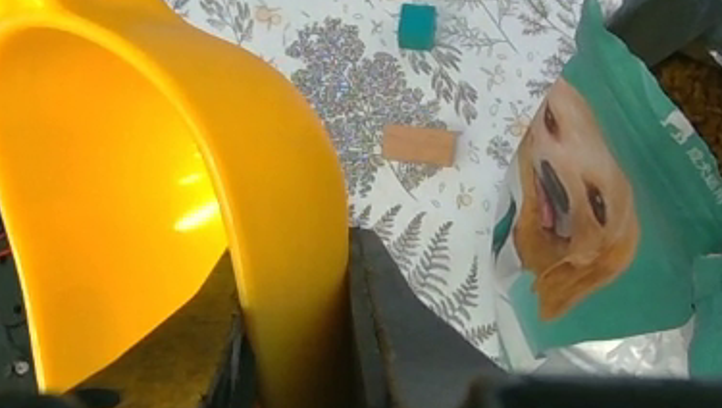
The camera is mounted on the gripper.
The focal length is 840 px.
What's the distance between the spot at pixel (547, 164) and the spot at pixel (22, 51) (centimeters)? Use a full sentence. A string stretched from the spot at pixel (547, 164) to the spot at pixel (22, 51) would measure 24.8 centimeters.
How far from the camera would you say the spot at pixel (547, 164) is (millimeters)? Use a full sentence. In this image, the depth of the spot at pixel (547, 164) is roughly 336 millimeters.
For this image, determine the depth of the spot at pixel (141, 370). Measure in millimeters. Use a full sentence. The distance between the lens and the spot at pixel (141, 370) is 82 millimeters.
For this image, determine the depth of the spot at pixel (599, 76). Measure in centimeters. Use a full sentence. The spot at pixel (599, 76) appears at a camera distance of 23.5 centimeters.
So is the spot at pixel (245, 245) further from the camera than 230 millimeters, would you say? no
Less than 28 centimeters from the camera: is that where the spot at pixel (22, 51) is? yes
